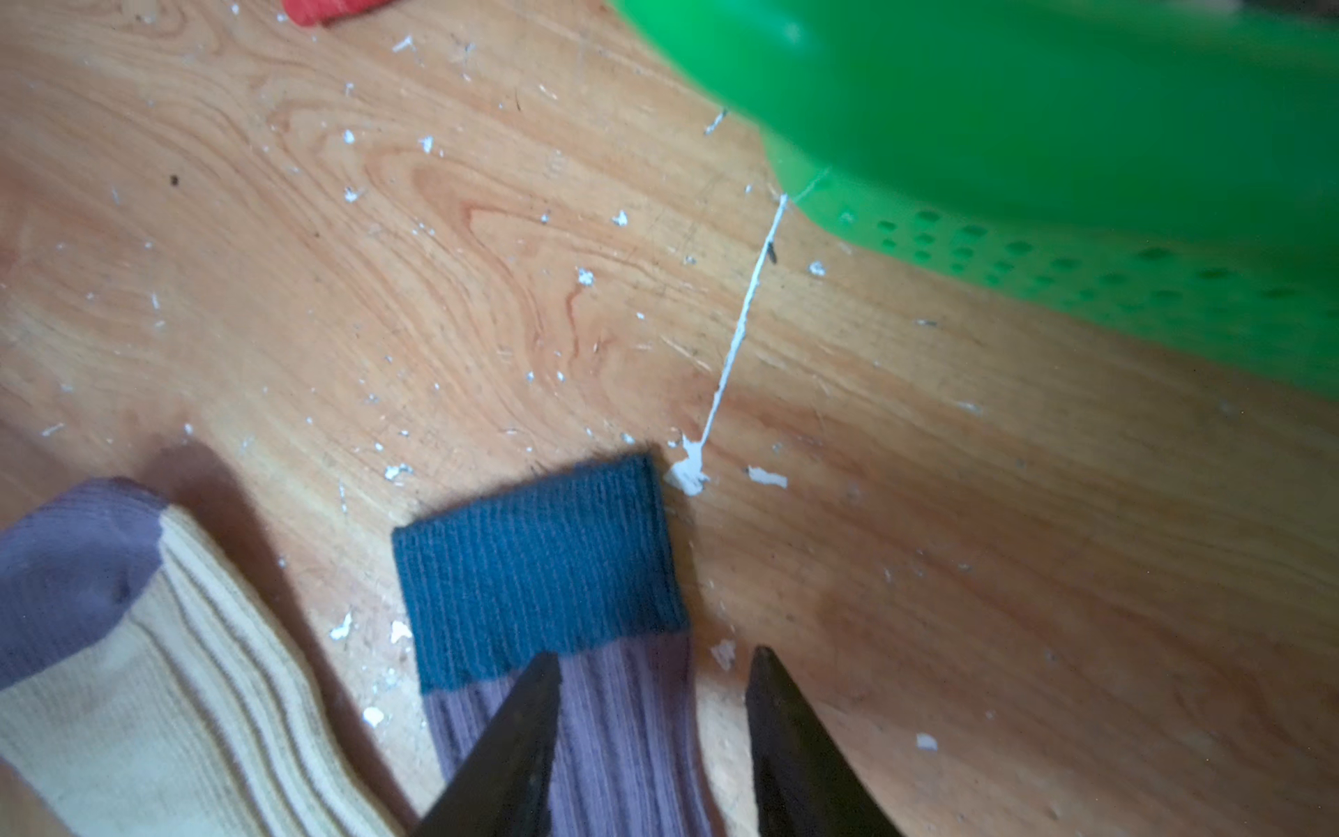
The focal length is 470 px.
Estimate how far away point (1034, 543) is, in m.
0.111
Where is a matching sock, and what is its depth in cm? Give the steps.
Position in the image: (537, 570)
Edges: (423, 694), (689, 643)
Apparent size = sqrt((689 - 423)^2 + (694 - 643)^2) = 271 px
True size ≈ 7.1 cm
Depth = focal length * true size / apparent size = 470 * 7.1 / 271 = 12.3 cm
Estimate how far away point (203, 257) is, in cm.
15.2
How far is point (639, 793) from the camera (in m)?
0.116
